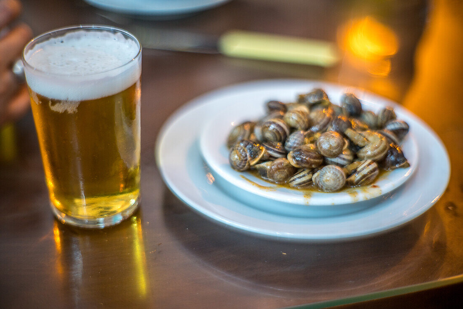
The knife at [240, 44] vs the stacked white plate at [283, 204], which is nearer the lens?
The stacked white plate.
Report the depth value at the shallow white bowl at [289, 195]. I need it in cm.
Around 38.1 cm.
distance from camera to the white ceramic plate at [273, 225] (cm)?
Around 37.6 cm.
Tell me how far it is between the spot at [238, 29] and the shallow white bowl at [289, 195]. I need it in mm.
Around 315 mm.
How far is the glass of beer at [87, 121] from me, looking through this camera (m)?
Around 0.360 m.
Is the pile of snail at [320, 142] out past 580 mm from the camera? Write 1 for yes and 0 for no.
0
